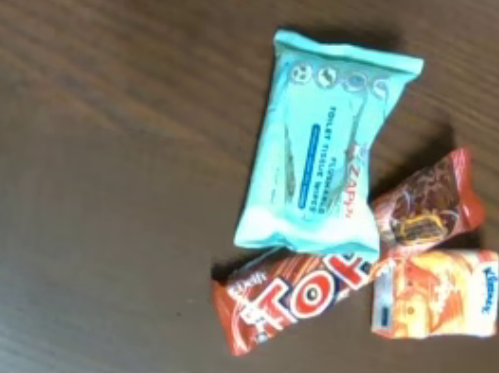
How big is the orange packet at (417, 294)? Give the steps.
True size ≈ 7.4 cm
Edges: (374, 294), (498, 294)
Size in the image = 498 - 374 = 124 px
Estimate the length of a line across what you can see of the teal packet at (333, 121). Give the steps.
True size ≈ 12.1 cm
Edges: (307, 252), (349, 46)
Size in the image = sqrt((349 - 307)^2 + (252 - 46)^2) = 210 px
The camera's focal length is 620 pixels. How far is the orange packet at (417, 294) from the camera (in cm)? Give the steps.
Distance = focal length * true size / size in the image = 620 * 7.4 / 124 = 37.0 cm
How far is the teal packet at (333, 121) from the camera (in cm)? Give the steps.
Distance = focal length * true size / size in the image = 620 * 12.1 / 210 = 35.7 cm
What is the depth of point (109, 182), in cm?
36.4
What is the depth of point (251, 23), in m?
0.37
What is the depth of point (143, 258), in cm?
37.0
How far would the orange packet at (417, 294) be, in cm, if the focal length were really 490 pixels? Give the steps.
Distance = focal length * true size / size in the image = 490 * 7.4 / 124 = 29.2 cm
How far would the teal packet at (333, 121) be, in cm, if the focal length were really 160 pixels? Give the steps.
Distance = focal length * true size / size in the image = 160 * 12.1 / 210 = 9.2 cm
